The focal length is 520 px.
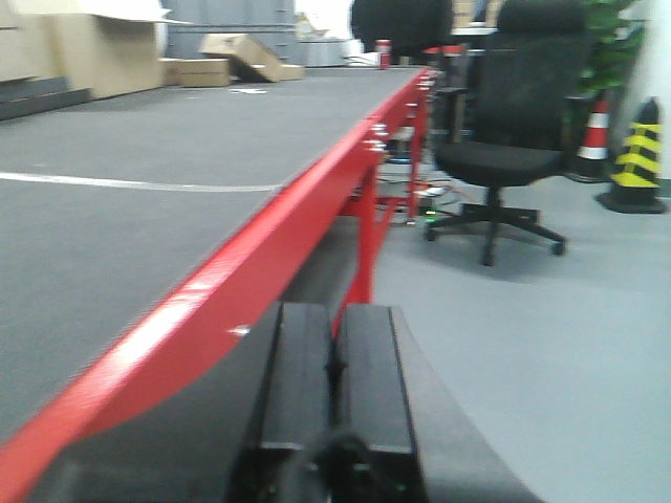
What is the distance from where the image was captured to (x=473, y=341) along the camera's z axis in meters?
1.804

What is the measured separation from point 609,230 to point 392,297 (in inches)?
52.98

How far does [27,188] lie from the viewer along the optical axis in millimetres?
775

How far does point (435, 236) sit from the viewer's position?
2631mm

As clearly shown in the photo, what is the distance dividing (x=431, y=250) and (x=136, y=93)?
1489mm

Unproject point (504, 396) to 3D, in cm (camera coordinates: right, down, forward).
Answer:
(53.4, 49.3, 153.3)

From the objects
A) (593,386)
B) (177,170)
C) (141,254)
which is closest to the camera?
(141,254)

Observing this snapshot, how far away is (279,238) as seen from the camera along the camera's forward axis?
0.625m

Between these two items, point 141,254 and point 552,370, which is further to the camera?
point 552,370

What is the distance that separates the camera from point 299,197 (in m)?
0.722

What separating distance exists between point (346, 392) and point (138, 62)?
81.83 inches

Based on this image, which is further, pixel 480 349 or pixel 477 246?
pixel 477 246

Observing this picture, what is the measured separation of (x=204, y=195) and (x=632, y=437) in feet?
4.315

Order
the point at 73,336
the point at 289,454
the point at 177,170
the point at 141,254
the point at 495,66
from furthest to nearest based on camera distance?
the point at 495,66, the point at 177,170, the point at 141,254, the point at 73,336, the point at 289,454

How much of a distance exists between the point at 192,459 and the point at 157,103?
61.22 inches

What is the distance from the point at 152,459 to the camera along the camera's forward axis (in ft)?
0.211

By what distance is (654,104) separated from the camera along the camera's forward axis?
2.784 metres

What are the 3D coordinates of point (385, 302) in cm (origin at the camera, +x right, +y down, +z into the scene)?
(24.9, 29.3, 207.1)

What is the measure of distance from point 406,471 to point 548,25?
273.4 centimetres

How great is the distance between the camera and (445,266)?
2358 millimetres

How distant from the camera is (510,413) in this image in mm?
1469

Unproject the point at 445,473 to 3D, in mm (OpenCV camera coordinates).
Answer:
(16, 32, 68)

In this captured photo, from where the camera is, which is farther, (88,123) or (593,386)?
(593,386)
